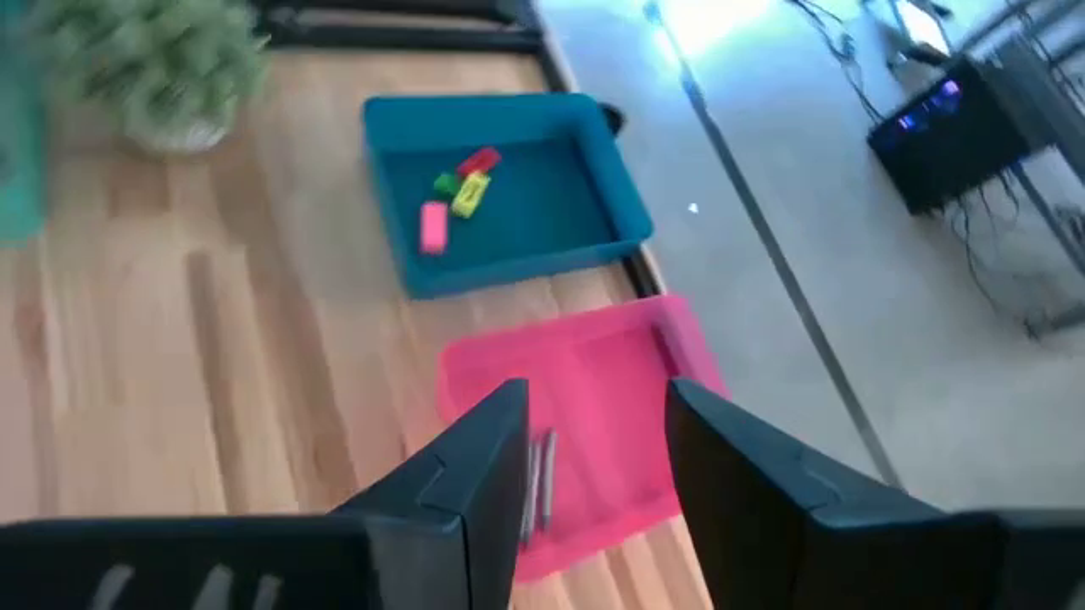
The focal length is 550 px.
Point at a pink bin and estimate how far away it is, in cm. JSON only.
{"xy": [597, 358], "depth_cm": 55.3}
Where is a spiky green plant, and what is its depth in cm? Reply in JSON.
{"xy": [156, 58], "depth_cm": 38.2}
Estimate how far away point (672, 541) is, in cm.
50.5
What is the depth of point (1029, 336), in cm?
252.6
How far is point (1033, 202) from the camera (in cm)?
267.8
